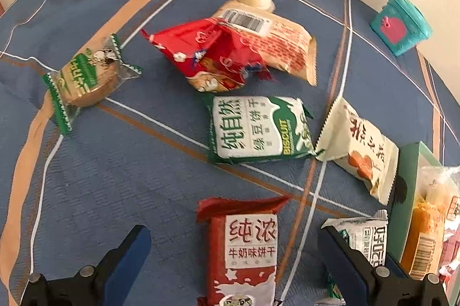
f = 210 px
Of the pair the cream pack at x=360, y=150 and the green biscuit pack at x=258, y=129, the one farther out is the cream pack.
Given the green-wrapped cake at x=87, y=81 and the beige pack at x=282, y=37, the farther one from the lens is the beige pack.
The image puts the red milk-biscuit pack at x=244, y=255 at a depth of 11 centimetres.
